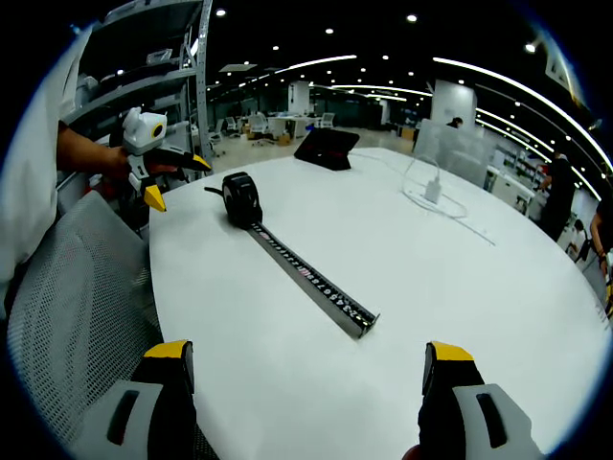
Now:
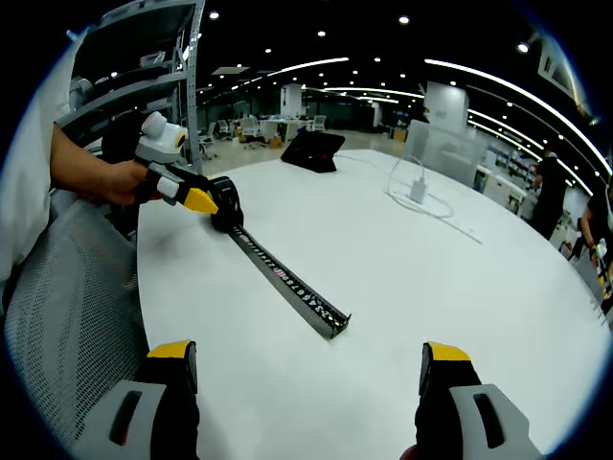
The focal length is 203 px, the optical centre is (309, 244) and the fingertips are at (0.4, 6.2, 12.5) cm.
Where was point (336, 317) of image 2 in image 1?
[364, 316]
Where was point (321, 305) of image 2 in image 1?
[348, 304]
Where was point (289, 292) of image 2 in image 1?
[315, 291]
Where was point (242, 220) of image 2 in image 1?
[261, 217]
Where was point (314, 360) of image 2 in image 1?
[334, 359]
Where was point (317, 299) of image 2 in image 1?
[344, 298]
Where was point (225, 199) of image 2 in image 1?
[244, 195]
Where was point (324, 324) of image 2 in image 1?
[352, 323]
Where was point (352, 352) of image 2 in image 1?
[379, 351]
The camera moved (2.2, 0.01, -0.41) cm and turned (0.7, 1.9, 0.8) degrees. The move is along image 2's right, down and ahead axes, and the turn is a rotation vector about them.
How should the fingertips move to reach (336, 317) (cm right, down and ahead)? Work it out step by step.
Same point in image 1: (364, 316)
Lens distortion: too large to triangulate
Depth ≈ 19.3 cm
Right of the camera ≈ 2.7 cm
Down from the camera ≈ 7.3 cm
Offset = (right, down, depth) - fingertips = (2.7, 7.3, 19.3) - (0.4, 6.2, 12.5) = (2.3, 1.1, 6.8) cm
Between the fingers? no
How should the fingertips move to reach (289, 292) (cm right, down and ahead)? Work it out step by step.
Same point in image 1: (315, 291)
Lens distortion: small
Without the rotation = (315, 291) rotated by (-0.7, -1.9, -0.8) degrees = (309, 294)
Parallax in x = 309 - 289 = 20 px
Pixels from centre = 309 - 309 = 0 px
Depth = (focal length · move right - pixels from centre · move ahead) / parallax = (203 · 2.2 - 0 · (-0.41)) / 20 = (446.6 - 0) / 20 = 446.6 / 20 = 22.3 cm
Right of the camera = (x - centre x) · depth / focal length = (289 - 309) · 22.3 / 203 = -2.2 cm
Down from the camera = (y - centre y) · depth / focal length = (292 - 244) · 22.3 / 203 = 5.3 cm
Offset = (right, down, depth) - fingertips = (-2.2, 5.3, 22.3) - (0.4, 6.2, 12.5) = (-2.6, -0.9, 9.8) cm
Between the fingers? no
